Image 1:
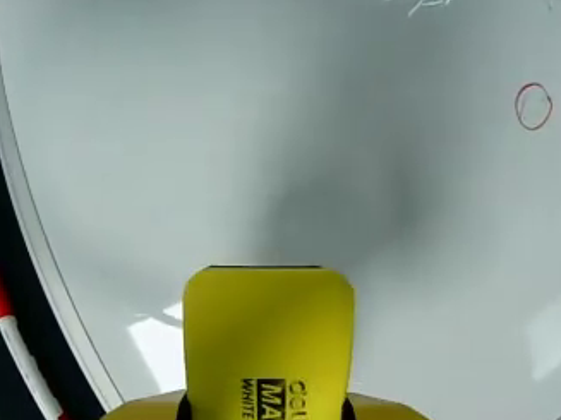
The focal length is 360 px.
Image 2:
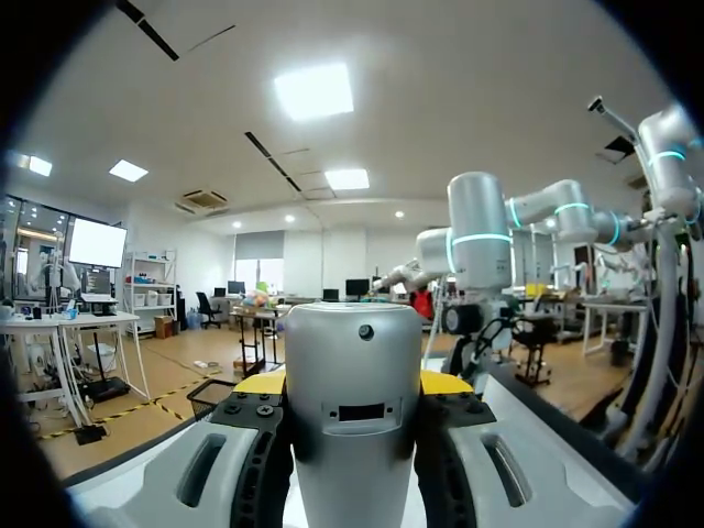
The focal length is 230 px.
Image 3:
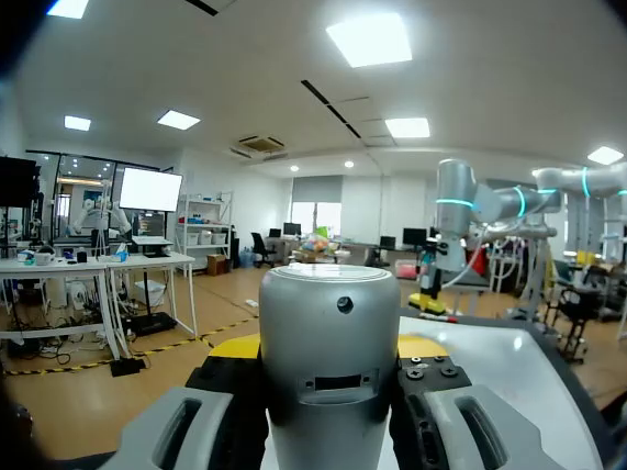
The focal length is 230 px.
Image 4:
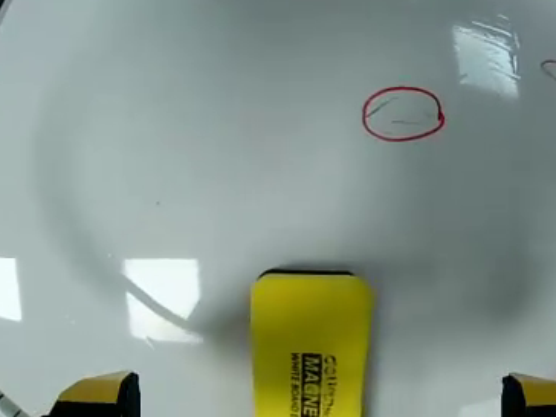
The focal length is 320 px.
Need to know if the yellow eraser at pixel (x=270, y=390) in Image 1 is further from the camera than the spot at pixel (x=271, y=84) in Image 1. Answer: No.
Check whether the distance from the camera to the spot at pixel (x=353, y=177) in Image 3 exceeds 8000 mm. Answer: No.
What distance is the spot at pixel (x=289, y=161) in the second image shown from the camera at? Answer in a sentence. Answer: The distance from the camera to the spot at pixel (x=289, y=161) in the second image shown comes out to 2705 mm.
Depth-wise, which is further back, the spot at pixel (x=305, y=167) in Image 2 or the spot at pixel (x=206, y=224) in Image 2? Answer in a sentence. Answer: Seen from the camera, of the spot at pixel (x=305, y=167) in Image 2 and the spot at pixel (x=206, y=224) in Image 2 the further one is the spot at pixel (x=206, y=224) in Image 2.
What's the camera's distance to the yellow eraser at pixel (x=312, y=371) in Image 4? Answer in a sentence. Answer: The camera sees the yellow eraser at pixel (x=312, y=371) in Image 4 at a depth of 120 mm.
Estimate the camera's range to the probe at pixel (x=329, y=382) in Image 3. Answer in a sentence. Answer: Relative to the camera, the probe at pixel (x=329, y=382) in Image 3 sits at a depth of 65 mm.
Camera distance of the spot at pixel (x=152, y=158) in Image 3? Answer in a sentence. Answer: The depth of the spot at pixel (x=152, y=158) in Image 3 is 4244 mm.
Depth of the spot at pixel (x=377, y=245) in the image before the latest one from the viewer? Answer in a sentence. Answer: The camera is separated from the spot at pixel (x=377, y=245) in the image before the latest one by 4779 mm.
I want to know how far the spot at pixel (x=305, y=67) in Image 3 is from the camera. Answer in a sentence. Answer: The spot at pixel (x=305, y=67) in Image 3 is at a depth of 1860 mm.
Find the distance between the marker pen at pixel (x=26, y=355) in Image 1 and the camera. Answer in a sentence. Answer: From the lens, the marker pen at pixel (x=26, y=355) in Image 1 is about 188 mm away.
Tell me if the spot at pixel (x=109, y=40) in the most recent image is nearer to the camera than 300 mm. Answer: Yes.
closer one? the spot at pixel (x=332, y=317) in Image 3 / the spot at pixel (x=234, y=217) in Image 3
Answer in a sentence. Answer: Of the spot at pixel (x=332, y=317) in Image 3 and the spot at pixel (x=234, y=217) in Image 3, the camera is closer to the spot at pixel (x=332, y=317) in Image 3.
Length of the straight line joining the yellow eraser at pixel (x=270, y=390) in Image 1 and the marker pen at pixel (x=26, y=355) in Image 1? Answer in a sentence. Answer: The straight-line distance between the yellow eraser at pixel (x=270, y=390) in Image 1 and the marker pen at pixel (x=26, y=355) in Image 1 is 205 mm.
